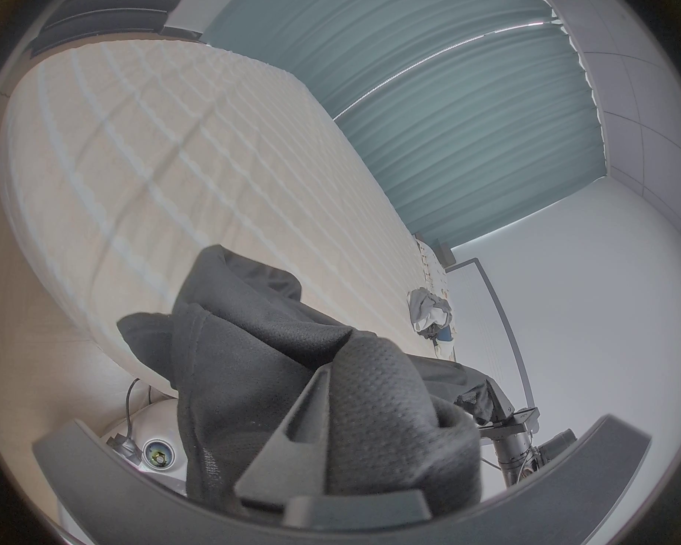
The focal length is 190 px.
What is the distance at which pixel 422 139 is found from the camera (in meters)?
1.295

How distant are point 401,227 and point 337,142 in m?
0.722

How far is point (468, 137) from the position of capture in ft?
3.864

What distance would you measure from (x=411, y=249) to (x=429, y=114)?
1.098 m

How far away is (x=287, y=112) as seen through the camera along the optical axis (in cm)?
53.1

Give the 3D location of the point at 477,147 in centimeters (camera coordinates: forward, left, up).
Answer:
(120.8, -115.0, 104.0)

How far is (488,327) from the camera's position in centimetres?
112.6

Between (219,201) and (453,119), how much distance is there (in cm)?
176.8

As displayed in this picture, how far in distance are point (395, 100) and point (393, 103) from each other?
2.4cm

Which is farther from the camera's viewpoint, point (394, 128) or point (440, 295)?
point (394, 128)

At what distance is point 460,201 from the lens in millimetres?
1578

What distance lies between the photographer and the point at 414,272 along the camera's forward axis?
1.079 meters

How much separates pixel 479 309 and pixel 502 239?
83.0 cm

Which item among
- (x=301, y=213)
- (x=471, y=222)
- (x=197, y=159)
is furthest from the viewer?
(x=471, y=222)

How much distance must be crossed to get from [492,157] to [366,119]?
3.711 feet

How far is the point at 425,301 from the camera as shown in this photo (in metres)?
0.757

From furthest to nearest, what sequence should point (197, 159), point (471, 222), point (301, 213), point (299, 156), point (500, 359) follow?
point (471, 222), point (500, 359), point (299, 156), point (301, 213), point (197, 159)

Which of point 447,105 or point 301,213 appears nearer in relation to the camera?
point 301,213

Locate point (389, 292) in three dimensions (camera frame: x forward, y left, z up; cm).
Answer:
(63.1, -16.3, -6.6)

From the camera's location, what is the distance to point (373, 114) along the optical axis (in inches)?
48.46

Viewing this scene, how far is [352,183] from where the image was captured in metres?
0.775

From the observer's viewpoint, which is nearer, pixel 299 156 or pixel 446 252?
pixel 299 156

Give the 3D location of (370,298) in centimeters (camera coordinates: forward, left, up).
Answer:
(50.0, -7.8, -6.9)
